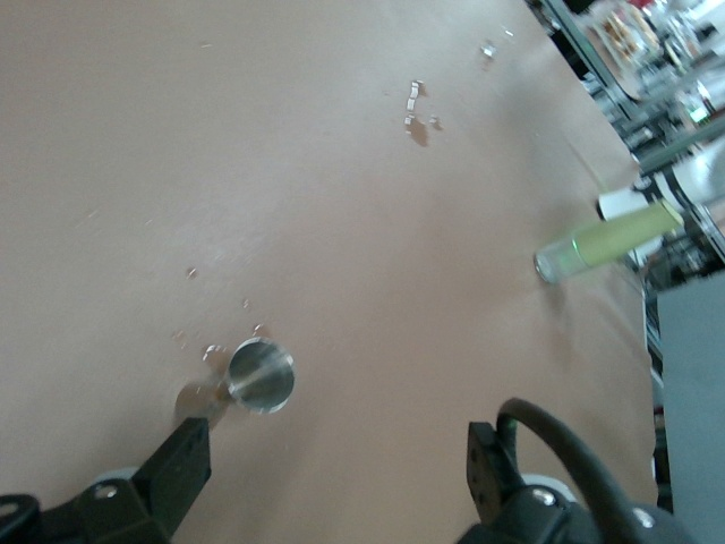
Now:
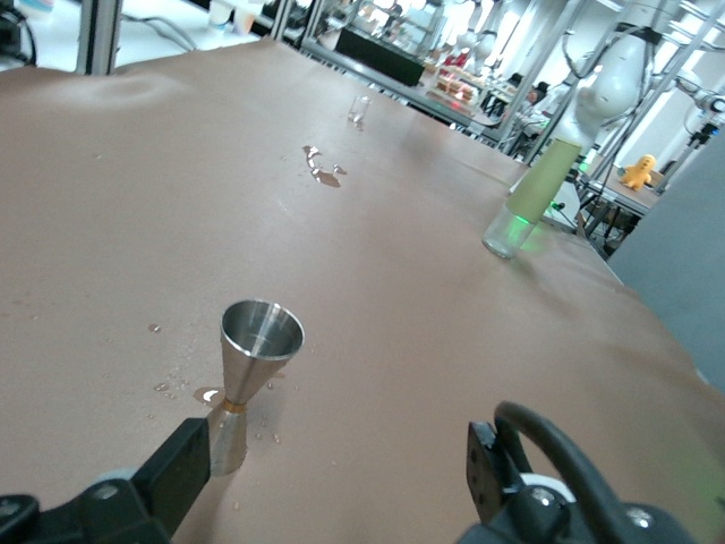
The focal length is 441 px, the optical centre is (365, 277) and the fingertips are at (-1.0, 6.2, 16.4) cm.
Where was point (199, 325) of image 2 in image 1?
[229, 280]
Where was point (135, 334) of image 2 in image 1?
[174, 274]
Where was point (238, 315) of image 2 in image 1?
[246, 352]
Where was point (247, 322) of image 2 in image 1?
[251, 357]
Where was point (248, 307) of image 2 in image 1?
[257, 347]
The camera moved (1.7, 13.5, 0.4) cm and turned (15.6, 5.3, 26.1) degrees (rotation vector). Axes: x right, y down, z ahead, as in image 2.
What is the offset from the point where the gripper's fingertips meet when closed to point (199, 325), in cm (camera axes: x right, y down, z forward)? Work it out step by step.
Match in image 1: (229, 280)
Lens distortion: small
Without the rotation = (229, 280) rotated by (-15.6, -5.3, -26.1) degrees = (220, 478)
Disparity in y = 478 − 325 = 153 px
Pixels from centre = 478 − 277 = 201 px
Depth = (focal length × move down − pixels from centre × move ahead) / disparity = (441 × 13.5 − 201 × 0.4) / 153 = (5953.5 − 80.4) / 153 = 5873.1 / 153 = 38.4 cm
Right of the camera = (x − centre x) × depth / focal length = (199 − 365) × 38.4 / 441 = -14.5 cm
Down from the camera = (y − centre y) × depth / focal length = (325 − 277) × 38.4 / 441 = 4.2 cm
From the fingertips = (right, down, depth) − fingertips = (-14.5, 4.2, 38.4) − (-1.0, 6.2, 16.4) = (-13.5, -2.0, 22.0) cm
Between the fingers? no
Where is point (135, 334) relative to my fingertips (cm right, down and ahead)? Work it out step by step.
Match in image 1: (174, 274)
Lens distortion: small
Without the rotation = (174, 274) rotated by (-15.6, -5.3, -26.1) degrees = (159, 501)
Disparity in y = 501 − 334 = 167 px
Pixels from centre = 501 − 277 = 224 px
Depth = (focal length × move down − pixels from centre × move ahead) / disparity = (441 × 13.5 − 224 × 0.4) / 167 = (5953.5 − 89.6) / 167 = 5863.9 / 167 = 35.1 cm
Right of the camera ≈ -18.5 cm
Down from the camera ≈ 4.7 cm
From the fingertips = (right, down, depth) − fingertips = (-18.5, 4.7, 35.1) − (-1.0, 6.2, 16.4) = (-17.5, -1.5, 18.7) cm
Between the fingers? no
